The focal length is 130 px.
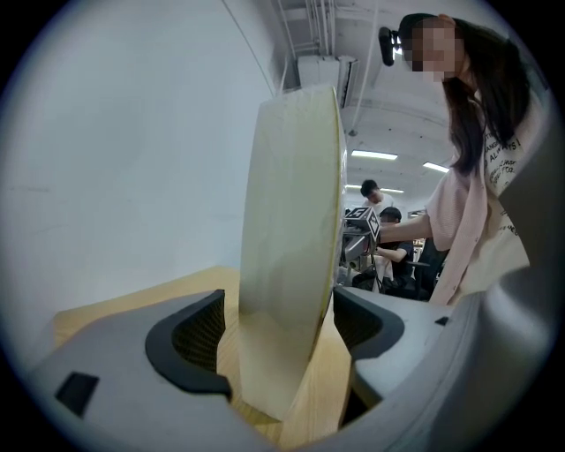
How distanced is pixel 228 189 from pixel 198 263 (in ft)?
1.26

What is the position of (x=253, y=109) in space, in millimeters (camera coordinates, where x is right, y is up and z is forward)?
(-191, 792, 728)

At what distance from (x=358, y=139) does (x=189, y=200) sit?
4.03m

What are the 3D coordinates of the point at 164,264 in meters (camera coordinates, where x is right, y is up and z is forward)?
(-0.398, -0.133, 0.357)

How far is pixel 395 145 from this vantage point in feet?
8.93

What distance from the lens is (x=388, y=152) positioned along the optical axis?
3.07m

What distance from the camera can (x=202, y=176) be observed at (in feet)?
1.58

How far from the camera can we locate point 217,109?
46.1 centimetres

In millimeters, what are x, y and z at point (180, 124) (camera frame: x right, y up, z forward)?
(-352, 350, 330)

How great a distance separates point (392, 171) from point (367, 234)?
580.2 cm

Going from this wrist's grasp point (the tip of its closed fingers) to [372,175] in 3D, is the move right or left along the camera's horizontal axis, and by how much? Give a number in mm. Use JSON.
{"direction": "right", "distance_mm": 3386}

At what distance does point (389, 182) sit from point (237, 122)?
5.69 metres

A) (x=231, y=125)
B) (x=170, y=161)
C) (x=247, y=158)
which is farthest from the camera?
(x=247, y=158)

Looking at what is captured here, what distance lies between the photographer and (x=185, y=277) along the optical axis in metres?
0.43

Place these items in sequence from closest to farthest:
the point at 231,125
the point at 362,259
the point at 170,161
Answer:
the point at 362,259
the point at 170,161
the point at 231,125

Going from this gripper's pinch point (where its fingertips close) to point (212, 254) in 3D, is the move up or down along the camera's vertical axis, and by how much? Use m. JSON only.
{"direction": "down", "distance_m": 0.086}

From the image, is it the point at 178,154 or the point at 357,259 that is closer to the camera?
the point at 357,259

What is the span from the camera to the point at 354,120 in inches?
72.23

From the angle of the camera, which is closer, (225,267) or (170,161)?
(170,161)

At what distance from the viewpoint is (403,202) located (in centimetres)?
440.4

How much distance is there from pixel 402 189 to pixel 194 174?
6332mm

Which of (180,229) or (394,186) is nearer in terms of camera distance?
(180,229)

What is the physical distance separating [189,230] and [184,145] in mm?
319

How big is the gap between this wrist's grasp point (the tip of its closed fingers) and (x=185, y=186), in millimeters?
510

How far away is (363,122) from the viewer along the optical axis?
7.472ft

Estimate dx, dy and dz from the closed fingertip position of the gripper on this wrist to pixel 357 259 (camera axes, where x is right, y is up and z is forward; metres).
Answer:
(0.170, -0.028, 0.173)

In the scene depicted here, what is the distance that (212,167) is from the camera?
0.52 meters
